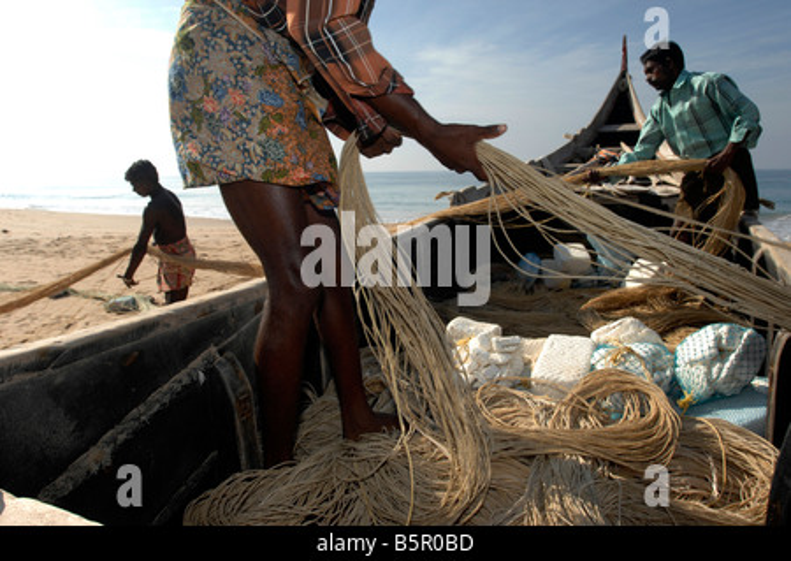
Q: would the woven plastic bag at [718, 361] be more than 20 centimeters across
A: yes
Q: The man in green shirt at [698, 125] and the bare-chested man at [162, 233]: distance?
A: roughly 317 centimeters
